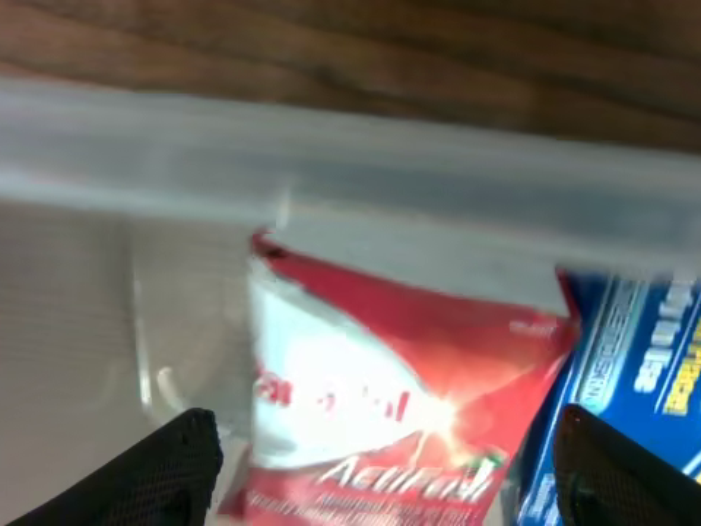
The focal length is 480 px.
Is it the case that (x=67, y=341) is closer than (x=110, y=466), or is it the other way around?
(x=110, y=466)

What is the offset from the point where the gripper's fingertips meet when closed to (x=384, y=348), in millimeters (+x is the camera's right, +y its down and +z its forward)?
(3, -17, -1)

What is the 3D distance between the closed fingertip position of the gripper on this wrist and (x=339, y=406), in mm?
8

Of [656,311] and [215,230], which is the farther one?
[215,230]

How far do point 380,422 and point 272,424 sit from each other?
0.023 m

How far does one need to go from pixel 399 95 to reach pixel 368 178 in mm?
22

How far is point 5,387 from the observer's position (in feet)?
0.552

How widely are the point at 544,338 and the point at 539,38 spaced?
0.070m

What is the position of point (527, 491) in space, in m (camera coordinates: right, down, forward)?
(0.046, 0.059, 0.120)

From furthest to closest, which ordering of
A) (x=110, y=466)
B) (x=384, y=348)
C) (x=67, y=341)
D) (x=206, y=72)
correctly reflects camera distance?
(x=67, y=341) > (x=206, y=72) > (x=384, y=348) > (x=110, y=466)

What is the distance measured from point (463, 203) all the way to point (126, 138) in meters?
0.092

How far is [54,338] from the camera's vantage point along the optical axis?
0.518ft

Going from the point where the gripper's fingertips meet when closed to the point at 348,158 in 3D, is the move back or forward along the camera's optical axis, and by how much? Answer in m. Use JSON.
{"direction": "forward", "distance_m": 0.029}

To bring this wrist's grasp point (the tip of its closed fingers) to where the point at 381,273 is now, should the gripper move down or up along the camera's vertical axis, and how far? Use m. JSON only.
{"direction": "up", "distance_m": 0.032}

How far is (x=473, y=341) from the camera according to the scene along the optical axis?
9.5cm

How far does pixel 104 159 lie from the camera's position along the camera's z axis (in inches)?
5.21

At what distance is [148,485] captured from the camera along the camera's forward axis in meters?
0.071

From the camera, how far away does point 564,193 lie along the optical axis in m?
0.120

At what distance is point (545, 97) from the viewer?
0.371 ft

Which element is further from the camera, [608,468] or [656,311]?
[656,311]

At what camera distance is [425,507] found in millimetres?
111

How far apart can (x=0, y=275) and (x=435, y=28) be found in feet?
0.482

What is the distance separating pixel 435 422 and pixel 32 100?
13.1 centimetres

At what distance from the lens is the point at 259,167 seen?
127 millimetres

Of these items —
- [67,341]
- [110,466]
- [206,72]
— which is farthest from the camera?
[67,341]

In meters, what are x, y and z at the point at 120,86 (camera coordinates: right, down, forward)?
(-0.059, -0.045, 0.125)

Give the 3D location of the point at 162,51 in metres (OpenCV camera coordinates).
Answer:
(-0.047, -0.053, 0.120)
